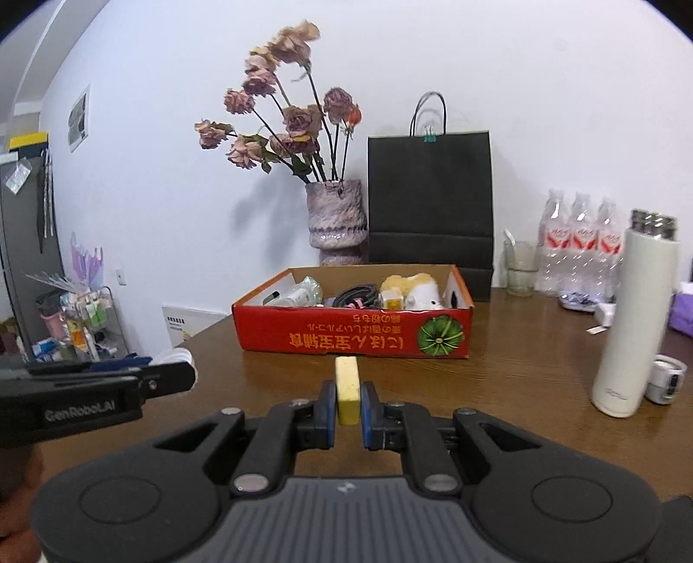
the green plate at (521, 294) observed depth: green plate not visible
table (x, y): (520, 368)
